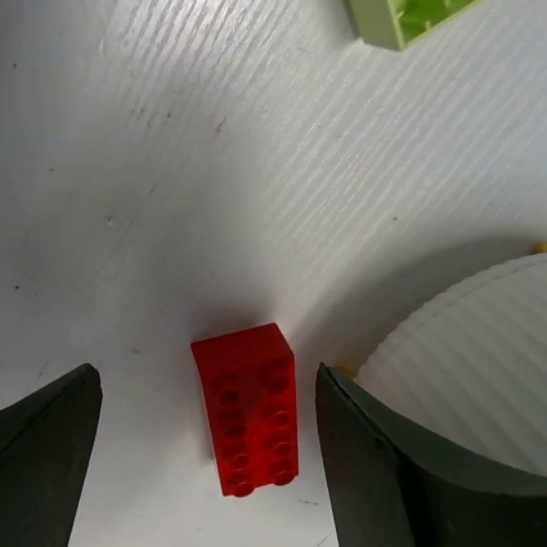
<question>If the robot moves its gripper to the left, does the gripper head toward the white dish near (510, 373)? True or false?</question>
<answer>False.</answer>
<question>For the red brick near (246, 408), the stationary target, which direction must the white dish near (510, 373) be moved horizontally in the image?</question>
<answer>Left.</answer>
